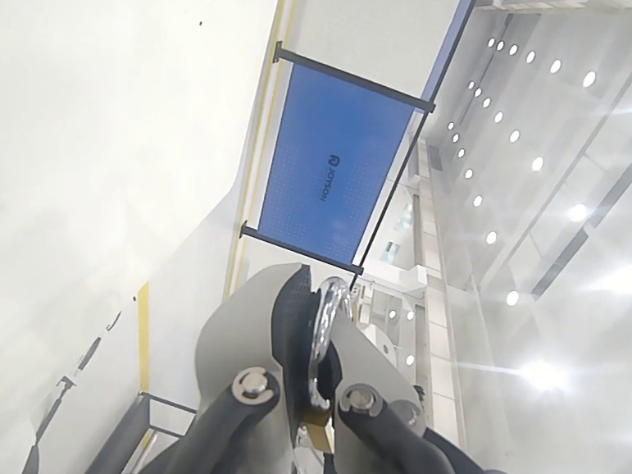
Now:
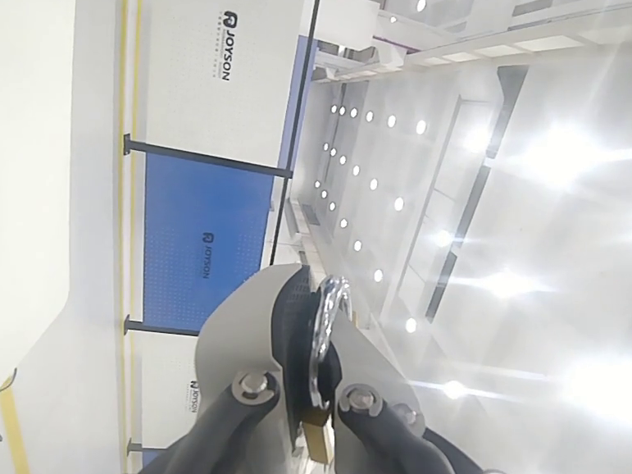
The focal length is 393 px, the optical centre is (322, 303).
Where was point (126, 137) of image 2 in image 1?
[278, 44]
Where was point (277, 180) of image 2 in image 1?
[417, 112]
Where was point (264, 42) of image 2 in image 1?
out of view
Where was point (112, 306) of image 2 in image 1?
[235, 210]
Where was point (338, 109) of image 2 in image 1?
[495, 43]
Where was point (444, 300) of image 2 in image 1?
[558, 280]
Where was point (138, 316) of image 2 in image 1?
[254, 223]
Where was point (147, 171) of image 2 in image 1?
[290, 83]
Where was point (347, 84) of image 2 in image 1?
[514, 16]
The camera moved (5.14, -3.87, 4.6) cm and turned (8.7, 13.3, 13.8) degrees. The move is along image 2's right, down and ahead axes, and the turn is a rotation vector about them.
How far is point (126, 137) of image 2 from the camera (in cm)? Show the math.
Match in image 1: (278, 44)
Lens distortion: small
Without the rotation = (278, 44) rotated by (-8.7, -13.3, -13.8) degrees = (135, 136)
Parallax in x = 135 - 126 = 9 px, too small to triangulate
Depth ~ 266.6 cm
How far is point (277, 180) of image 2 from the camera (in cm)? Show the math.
Match in image 1: (417, 112)
Lens distortion: small
Without the rotation = (417, 112) rotated by (-8.7, -13.3, -13.8) degrees = (284, 178)
Parallax in x = 284 - 277 = 7 px, too small to triangulate
Depth ~ 290.4 cm
